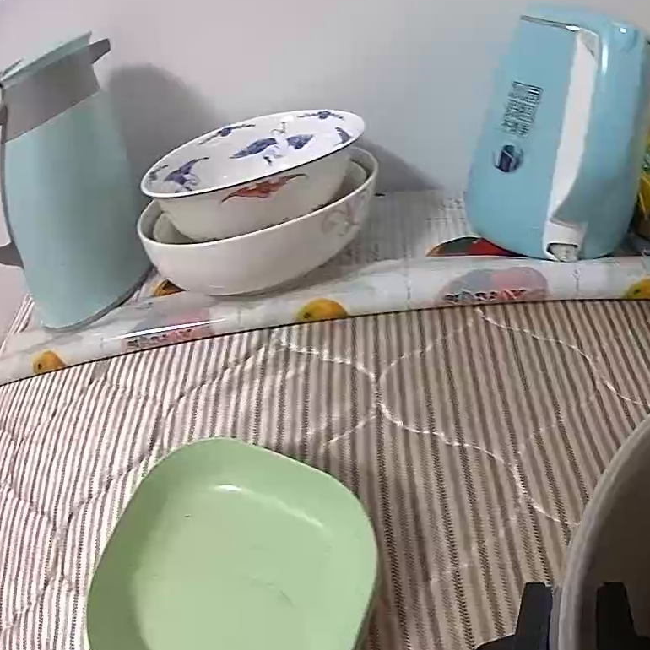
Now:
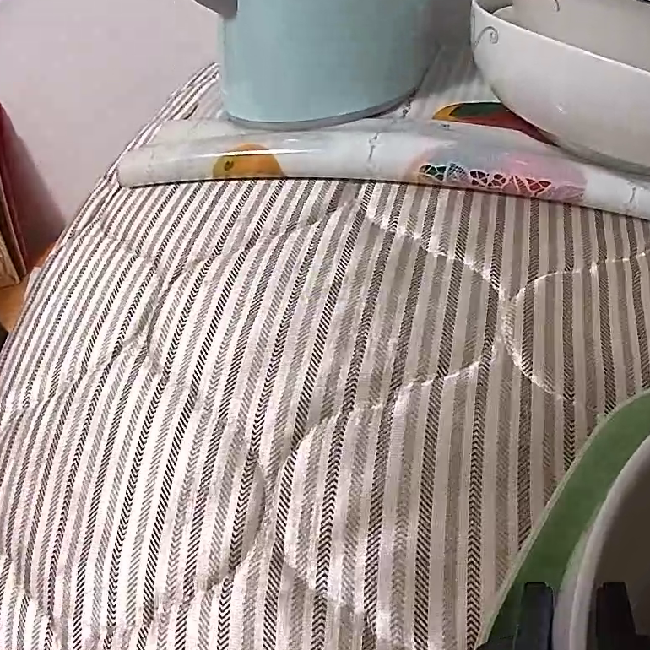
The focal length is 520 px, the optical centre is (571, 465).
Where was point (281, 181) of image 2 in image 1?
[68, 369]
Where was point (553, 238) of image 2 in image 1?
[199, 364]
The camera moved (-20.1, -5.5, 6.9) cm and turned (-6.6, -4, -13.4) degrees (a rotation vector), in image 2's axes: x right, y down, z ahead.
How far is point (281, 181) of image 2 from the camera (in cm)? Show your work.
In image 1: (68, 369)
Lens distortion: too large to triangulate
Depth ≈ 19.3 cm
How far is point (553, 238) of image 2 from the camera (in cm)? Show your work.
In image 1: (199, 364)
Lens distortion: too large to triangulate
Depth ≈ 21.9 cm
